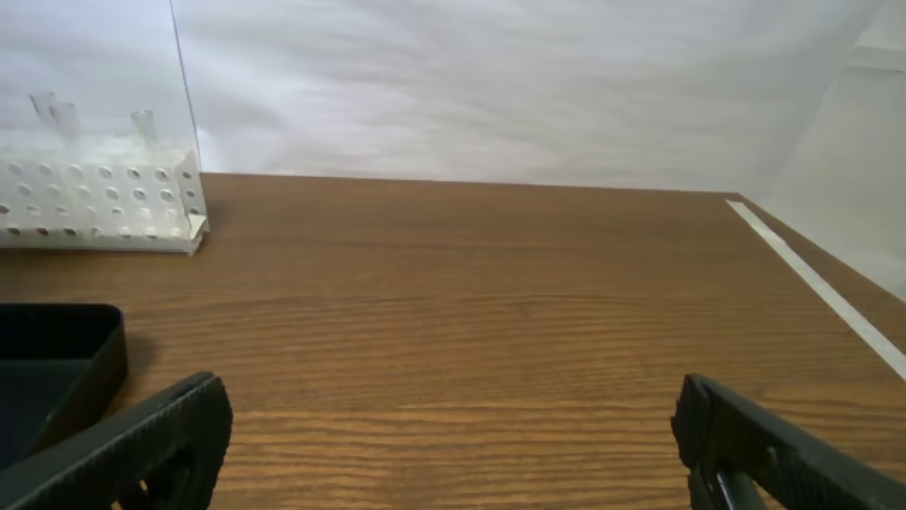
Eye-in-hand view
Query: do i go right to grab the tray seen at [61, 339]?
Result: Nope.
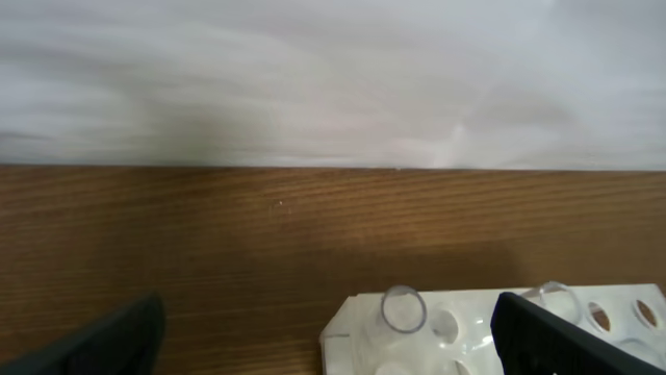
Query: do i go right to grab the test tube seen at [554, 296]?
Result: Yep.
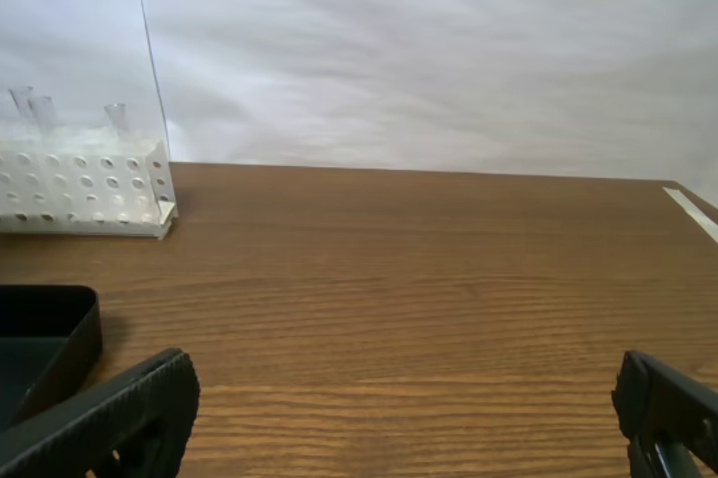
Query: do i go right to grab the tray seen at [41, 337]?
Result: Nope.
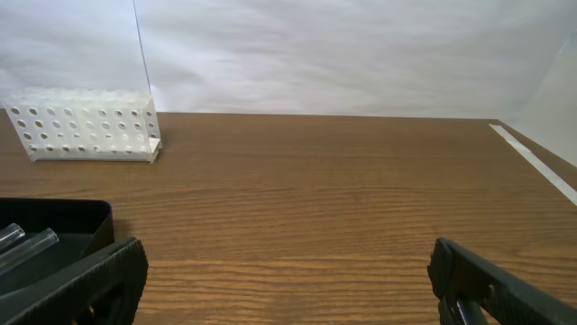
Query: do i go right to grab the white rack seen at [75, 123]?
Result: Nope.
